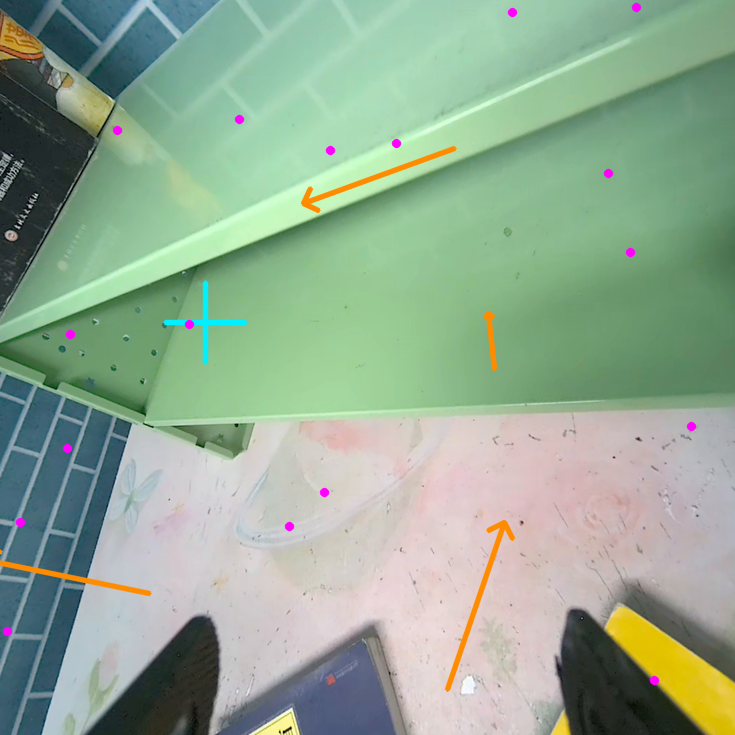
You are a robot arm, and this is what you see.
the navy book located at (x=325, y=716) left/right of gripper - Left
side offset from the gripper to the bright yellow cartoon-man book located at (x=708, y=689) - Right 167 mm
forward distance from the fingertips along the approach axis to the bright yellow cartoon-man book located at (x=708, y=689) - 75 mm
